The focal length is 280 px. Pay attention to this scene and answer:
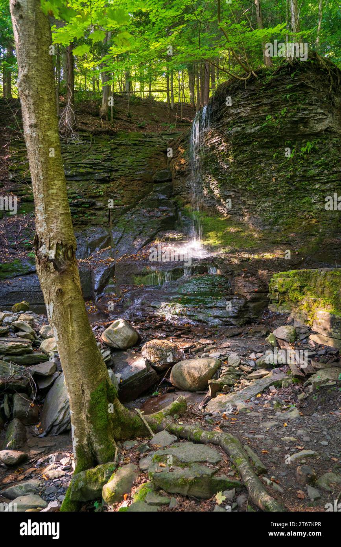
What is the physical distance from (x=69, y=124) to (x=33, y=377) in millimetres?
12870

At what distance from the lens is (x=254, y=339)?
6.14 meters

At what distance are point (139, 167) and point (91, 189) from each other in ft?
9.62

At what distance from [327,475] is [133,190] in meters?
13.5

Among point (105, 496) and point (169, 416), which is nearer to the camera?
point (105, 496)

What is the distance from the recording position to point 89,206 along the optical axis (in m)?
12.9

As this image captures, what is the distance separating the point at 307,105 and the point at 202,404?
421 inches

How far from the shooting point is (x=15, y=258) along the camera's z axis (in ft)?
33.5

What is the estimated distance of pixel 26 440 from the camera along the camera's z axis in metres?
4.23

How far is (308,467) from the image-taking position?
223 cm

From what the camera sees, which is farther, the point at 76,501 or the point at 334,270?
the point at 334,270

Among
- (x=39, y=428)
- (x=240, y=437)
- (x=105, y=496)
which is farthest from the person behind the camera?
(x=39, y=428)

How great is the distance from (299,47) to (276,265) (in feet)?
26.5

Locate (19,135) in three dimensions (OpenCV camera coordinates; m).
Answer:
(-7.81, -7.15, 14.39)

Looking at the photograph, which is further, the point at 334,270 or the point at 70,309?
the point at 334,270

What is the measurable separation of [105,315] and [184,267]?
117 inches

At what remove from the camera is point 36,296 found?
9.20m

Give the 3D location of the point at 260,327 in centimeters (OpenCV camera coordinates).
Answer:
(212, 128, 658)

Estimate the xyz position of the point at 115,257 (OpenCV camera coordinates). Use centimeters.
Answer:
(-218, -65, 1110)

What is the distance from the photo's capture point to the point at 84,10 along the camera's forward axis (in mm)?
2885

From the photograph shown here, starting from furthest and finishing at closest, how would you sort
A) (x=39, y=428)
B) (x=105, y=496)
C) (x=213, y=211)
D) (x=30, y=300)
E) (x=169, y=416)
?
(x=213, y=211) > (x=30, y=300) > (x=39, y=428) > (x=169, y=416) > (x=105, y=496)

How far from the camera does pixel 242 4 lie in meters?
12.0

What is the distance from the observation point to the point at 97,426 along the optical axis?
2.96 meters
